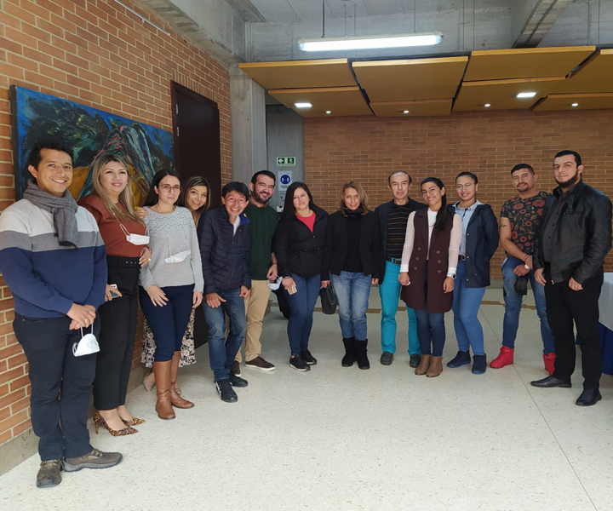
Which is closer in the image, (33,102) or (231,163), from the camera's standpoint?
(33,102)

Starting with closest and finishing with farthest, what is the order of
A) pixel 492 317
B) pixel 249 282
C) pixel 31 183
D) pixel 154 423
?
1. pixel 31 183
2. pixel 154 423
3. pixel 249 282
4. pixel 492 317

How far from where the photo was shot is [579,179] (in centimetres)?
338

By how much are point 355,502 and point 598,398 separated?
2199mm

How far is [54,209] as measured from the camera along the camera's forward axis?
2375 mm

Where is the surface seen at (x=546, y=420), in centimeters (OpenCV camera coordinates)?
(163, 112, 318)

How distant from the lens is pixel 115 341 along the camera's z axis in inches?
114

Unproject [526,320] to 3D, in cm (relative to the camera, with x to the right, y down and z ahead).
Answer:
(278, 82, 591)

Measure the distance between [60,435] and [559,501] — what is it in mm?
2609

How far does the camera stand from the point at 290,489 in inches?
96.0

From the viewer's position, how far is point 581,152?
26.7 ft

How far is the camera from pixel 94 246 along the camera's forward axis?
2564mm

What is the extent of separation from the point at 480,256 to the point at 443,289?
43 cm

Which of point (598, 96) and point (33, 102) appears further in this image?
point (598, 96)

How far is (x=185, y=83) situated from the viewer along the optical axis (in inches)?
188

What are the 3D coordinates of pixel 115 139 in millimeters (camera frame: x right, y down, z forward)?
(-1432, -871, 3506)

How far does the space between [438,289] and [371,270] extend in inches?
22.6

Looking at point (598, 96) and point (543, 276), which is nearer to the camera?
point (543, 276)

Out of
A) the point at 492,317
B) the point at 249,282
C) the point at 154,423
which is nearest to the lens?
the point at 154,423

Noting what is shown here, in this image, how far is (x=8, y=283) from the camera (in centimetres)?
226

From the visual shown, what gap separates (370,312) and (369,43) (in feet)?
11.4

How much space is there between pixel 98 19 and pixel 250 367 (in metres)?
3.04

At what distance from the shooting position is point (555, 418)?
320cm
